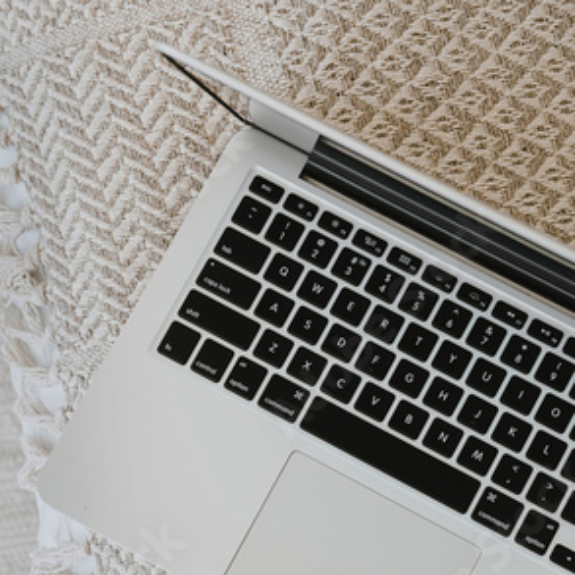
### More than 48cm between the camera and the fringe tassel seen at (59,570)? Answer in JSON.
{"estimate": true}

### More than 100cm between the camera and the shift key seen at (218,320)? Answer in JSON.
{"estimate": false}

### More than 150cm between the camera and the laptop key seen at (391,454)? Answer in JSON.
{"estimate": false}

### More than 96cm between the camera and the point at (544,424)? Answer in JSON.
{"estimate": false}

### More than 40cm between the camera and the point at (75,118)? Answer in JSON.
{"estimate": true}

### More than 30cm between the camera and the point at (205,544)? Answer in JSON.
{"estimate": true}

